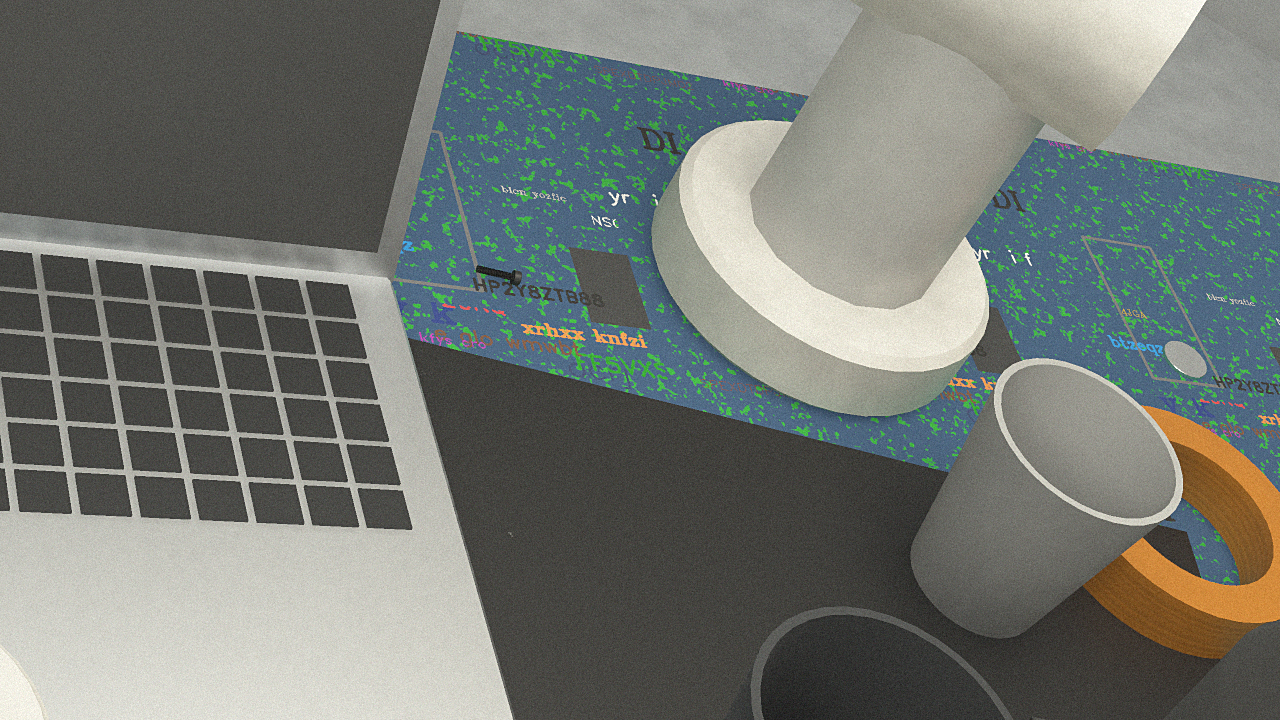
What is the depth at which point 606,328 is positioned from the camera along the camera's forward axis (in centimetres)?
91.0

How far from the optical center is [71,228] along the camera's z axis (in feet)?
2.617

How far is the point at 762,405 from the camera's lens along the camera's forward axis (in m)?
0.918

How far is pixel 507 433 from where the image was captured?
2.772 feet

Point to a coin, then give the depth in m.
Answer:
(1184,360), 1.061 m

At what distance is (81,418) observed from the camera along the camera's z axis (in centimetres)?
74.8

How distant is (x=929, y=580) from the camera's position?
0.876 metres

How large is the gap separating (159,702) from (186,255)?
0.191m

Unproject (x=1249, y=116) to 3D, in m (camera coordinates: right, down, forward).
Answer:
(0.773, -0.309, 2.971)

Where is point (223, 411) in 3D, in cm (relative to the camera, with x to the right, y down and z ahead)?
(-13.8, 1.7, 77.6)

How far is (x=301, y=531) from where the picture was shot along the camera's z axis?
756 millimetres

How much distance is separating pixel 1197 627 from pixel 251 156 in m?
0.404

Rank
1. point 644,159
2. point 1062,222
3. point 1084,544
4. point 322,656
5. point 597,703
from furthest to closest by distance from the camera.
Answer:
1. point 1062,222
2. point 644,159
3. point 1084,544
4. point 597,703
5. point 322,656

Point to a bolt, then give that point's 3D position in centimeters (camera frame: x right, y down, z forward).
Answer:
(512,276), at (-4.9, -3.2, 90.1)

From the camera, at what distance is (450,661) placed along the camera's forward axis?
74.5 centimetres

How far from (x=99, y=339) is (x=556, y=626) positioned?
0.180 meters

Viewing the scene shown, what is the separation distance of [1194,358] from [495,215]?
1.126 feet

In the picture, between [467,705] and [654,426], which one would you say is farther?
[654,426]

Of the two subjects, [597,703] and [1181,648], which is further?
[1181,648]
